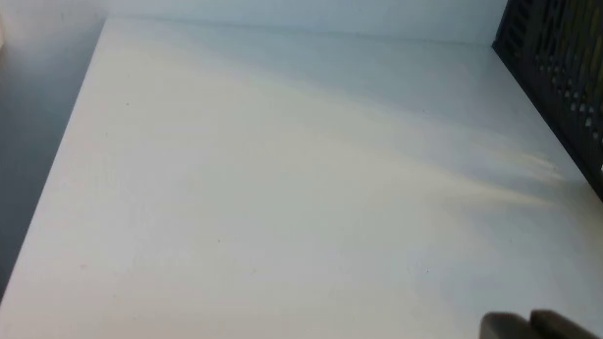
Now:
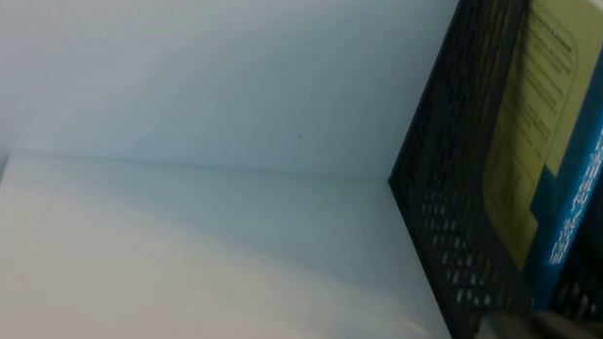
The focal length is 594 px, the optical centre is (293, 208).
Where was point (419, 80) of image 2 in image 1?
out of view
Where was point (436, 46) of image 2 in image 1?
out of view
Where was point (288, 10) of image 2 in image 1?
out of view
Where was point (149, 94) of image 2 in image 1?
out of view
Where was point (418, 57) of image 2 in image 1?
out of view
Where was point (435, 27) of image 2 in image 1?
out of view
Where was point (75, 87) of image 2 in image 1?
out of view
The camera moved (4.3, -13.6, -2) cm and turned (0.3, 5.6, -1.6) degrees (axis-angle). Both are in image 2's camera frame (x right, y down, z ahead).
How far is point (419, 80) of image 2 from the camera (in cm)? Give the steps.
Match in image 1: out of view, so can't triangulate
Depth ≈ 61.8 cm
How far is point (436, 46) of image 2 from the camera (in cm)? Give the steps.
Match in image 1: out of view, so can't triangulate
Depth ≈ 59.4 cm
